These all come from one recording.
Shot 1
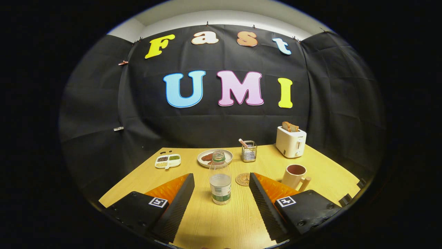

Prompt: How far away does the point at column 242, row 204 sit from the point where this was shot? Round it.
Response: 11 inches

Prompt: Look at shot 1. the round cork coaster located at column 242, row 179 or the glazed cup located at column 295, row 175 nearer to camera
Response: the glazed cup

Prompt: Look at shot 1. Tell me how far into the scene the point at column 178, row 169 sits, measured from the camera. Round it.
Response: 20 inches

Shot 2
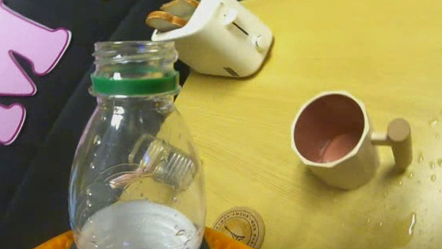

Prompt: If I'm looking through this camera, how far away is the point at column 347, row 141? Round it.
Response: 11 inches

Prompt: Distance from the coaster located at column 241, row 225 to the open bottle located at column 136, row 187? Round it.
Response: 11 inches

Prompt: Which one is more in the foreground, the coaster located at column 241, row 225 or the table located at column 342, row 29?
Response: the coaster

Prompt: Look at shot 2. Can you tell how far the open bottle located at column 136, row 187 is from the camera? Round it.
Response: 3 inches

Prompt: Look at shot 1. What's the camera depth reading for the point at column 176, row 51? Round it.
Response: 25 inches

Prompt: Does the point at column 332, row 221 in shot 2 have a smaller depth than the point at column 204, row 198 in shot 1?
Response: yes

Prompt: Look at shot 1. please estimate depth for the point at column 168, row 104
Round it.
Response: 29 inches

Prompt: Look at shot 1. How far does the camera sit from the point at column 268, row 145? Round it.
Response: 30 inches

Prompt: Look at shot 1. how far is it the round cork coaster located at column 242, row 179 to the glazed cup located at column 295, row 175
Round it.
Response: 8 inches

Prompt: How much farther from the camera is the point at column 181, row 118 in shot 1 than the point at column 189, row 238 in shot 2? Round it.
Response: 26 inches

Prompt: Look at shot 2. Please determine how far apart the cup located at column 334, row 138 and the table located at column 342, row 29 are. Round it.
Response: 10 inches

